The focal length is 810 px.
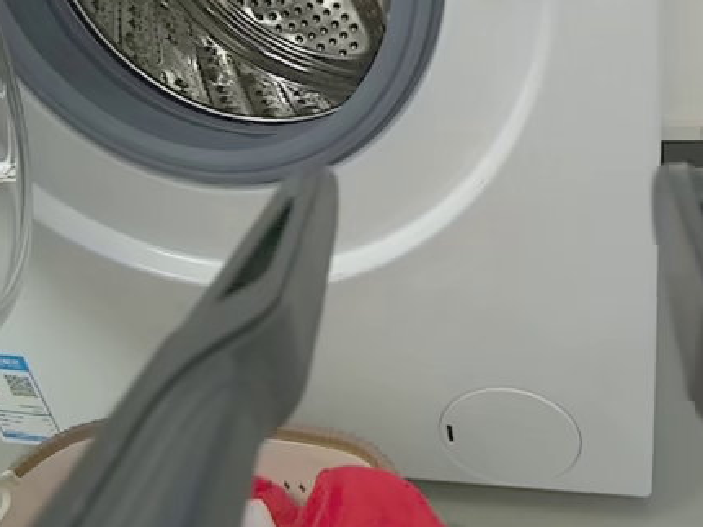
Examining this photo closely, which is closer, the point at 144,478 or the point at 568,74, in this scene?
the point at 144,478

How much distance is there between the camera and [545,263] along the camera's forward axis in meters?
0.544

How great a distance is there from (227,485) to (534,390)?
563mm

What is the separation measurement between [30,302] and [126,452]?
68.0 centimetres

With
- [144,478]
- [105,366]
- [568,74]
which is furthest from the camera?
[105,366]

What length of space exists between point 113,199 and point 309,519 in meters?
0.292

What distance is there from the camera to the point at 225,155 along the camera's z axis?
23.27 inches

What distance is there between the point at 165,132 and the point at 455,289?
24.7cm

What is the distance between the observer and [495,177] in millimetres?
514

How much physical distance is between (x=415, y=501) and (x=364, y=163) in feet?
0.723

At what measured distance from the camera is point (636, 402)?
59.9 centimetres

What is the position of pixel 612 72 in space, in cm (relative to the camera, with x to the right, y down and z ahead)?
(15.2, -11.2, 44.7)

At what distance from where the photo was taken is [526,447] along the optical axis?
2.167 ft

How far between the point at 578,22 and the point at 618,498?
445mm

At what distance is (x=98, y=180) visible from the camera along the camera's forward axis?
2.101 ft

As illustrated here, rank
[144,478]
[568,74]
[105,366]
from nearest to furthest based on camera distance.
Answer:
[144,478] < [568,74] < [105,366]

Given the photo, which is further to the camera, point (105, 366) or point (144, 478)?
point (105, 366)

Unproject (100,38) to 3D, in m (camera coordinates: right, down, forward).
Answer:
(-0.200, -0.181, 0.659)

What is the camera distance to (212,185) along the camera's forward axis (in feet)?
2.001

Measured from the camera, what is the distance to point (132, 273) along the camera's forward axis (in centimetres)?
66.1

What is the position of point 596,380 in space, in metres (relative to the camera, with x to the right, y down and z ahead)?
(0.182, 0.088, 0.597)

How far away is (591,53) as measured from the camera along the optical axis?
1.458 ft
